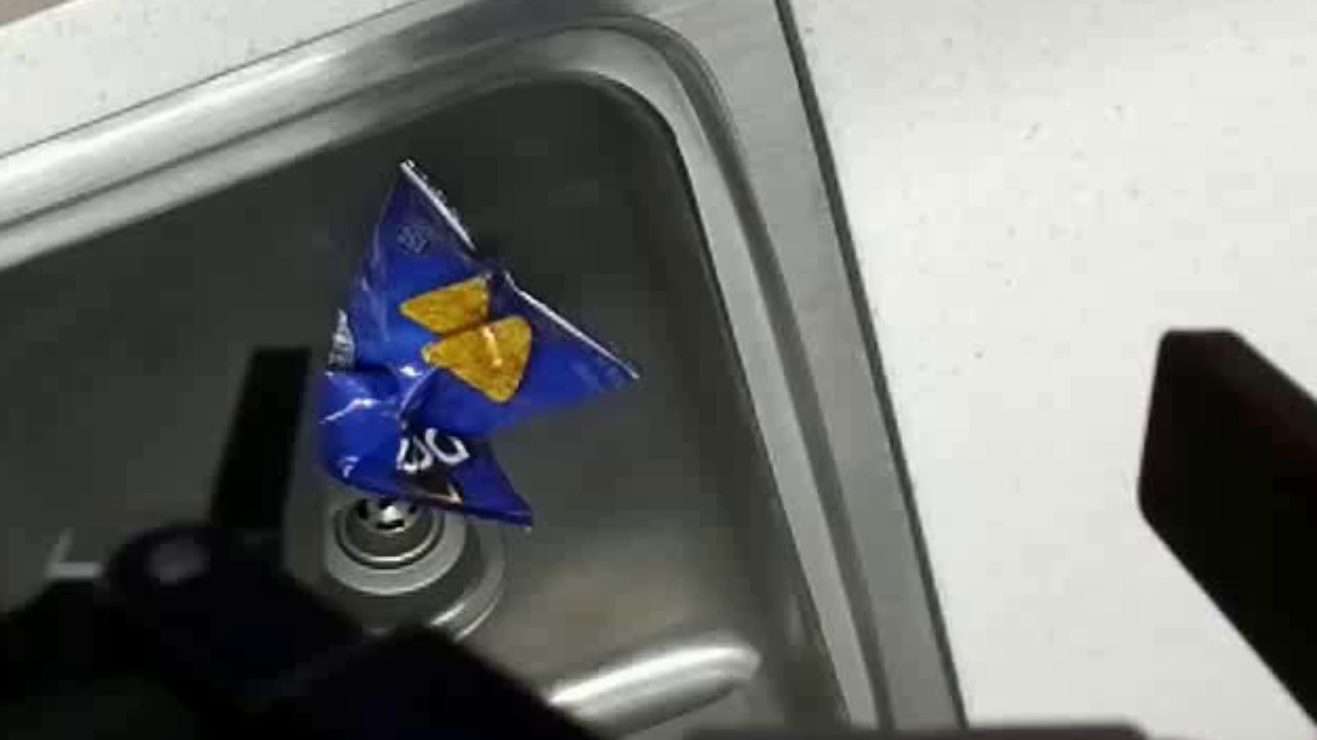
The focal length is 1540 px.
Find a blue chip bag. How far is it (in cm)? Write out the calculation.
Pixel: (454, 353)
Edge pixels: (363, 490), (512, 279)
Span in the image = sqrt((512 - 363)^2 + (490 - 279)^2) = 258 px
Physical span ≈ 11.4 cm
Distance from the camera = focal length * physical span / span in the image = 1540 * 11.4 / 258 = 68.0 cm
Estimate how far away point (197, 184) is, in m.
0.520
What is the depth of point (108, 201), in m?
0.518
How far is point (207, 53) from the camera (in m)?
0.497
